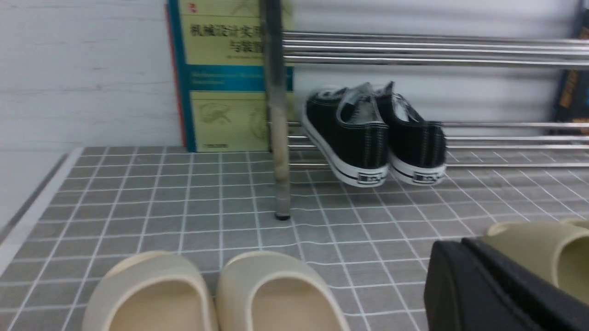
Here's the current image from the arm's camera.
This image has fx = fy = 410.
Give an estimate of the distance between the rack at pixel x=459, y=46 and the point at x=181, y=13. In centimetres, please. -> Best guess: 41.2cm.
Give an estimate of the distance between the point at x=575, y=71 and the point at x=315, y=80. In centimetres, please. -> Best guess: 46.5cm.
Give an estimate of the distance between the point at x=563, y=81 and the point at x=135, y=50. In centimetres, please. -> Best guess: 75.8cm.
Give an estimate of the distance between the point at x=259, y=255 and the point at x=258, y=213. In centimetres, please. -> Best guess: 16.9cm.
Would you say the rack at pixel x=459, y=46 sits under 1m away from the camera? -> Yes
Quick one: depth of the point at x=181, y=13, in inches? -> Looks like 25.1in.
